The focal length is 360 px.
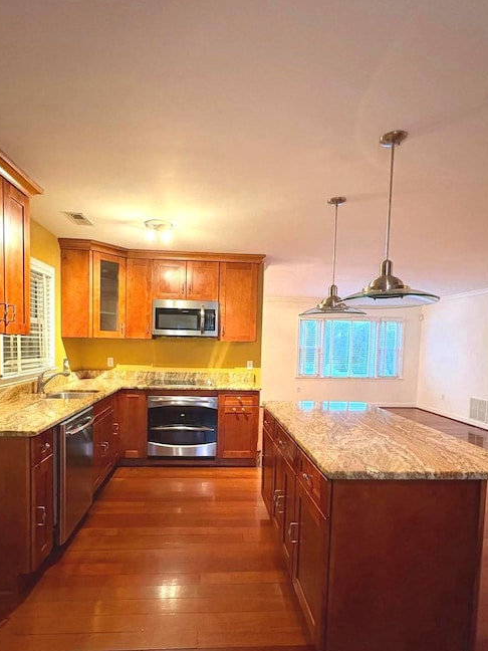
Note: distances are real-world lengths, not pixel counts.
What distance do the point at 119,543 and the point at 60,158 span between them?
8.23 ft

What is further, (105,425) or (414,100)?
(105,425)

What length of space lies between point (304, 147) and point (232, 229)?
1.45 meters

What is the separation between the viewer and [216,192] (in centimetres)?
259

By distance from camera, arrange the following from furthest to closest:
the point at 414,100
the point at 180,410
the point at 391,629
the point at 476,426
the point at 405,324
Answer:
the point at 405,324, the point at 476,426, the point at 180,410, the point at 414,100, the point at 391,629

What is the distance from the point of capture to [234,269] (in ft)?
14.3

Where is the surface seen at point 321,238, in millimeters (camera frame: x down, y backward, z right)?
(-842, -3730, 768)

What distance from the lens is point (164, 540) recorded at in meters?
2.35

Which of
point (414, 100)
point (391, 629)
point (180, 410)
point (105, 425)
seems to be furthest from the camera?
point (180, 410)

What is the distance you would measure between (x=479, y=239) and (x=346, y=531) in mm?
3341

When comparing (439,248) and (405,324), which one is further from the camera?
(405,324)

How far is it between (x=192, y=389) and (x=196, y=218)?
1808 mm

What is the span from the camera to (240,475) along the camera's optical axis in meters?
3.70

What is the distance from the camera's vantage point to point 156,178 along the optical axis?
7.78ft

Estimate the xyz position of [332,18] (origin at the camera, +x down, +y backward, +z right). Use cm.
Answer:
(-97, -127, 28)

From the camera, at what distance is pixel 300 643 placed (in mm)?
1561

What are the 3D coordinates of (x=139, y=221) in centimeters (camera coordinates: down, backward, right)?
(-90, -321, -94)

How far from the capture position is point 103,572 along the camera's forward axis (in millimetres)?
1991

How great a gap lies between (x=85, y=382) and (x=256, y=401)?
1957 millimetres

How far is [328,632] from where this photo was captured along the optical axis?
1381mm

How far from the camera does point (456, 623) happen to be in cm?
142

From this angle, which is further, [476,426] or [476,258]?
[476,426]

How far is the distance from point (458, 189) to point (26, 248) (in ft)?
9.66
